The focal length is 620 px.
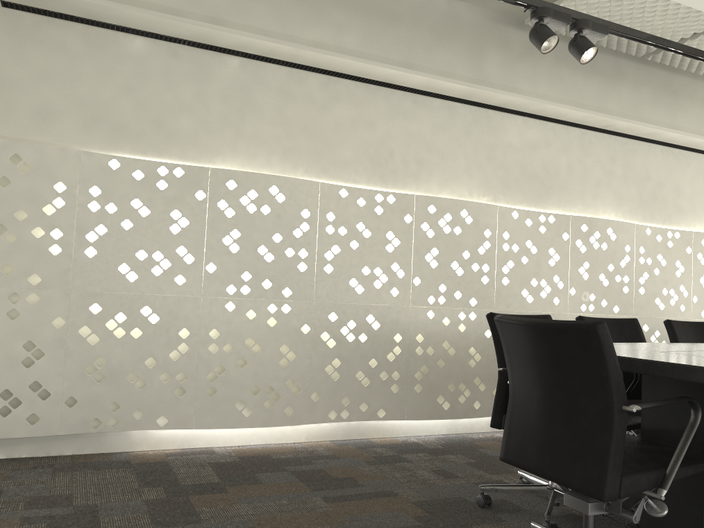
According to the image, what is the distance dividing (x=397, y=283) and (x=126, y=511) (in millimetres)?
1871

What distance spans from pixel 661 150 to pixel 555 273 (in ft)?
4.68

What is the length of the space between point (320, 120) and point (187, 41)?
798 millimetres

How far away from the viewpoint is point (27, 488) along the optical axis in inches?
92.5

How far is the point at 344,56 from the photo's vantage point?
10.5ft

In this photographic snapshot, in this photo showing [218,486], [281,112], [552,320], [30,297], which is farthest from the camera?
[281,112]

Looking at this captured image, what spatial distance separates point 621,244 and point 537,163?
857 mm

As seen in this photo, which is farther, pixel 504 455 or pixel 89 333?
pixel 89 333

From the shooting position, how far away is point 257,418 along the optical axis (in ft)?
10.3

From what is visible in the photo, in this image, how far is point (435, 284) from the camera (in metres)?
3.64

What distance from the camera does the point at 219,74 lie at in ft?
10.5

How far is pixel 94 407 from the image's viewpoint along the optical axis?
9.34 ft

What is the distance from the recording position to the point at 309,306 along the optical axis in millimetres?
3297

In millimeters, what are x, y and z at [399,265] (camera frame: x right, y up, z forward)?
(272, -8, 3526)

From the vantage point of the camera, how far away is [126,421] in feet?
9.55

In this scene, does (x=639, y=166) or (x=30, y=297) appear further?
(x=639, y=166)

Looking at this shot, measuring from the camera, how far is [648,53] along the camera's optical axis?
4.12 metres

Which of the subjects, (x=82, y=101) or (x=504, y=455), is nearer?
(x=504, y=455)

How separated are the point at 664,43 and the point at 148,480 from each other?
307 centimetres

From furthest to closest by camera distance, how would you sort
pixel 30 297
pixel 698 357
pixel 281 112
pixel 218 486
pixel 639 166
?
pixel 639 166
pixel 281 112
pixel 30 297
pixel 218 486
pixel 698 357

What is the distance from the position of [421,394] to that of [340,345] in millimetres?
590

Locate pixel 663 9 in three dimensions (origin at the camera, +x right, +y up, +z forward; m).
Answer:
(1.75, 1.43, 3.45)

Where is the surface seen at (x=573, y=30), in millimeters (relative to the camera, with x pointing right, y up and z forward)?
(985, 1039, 2743)
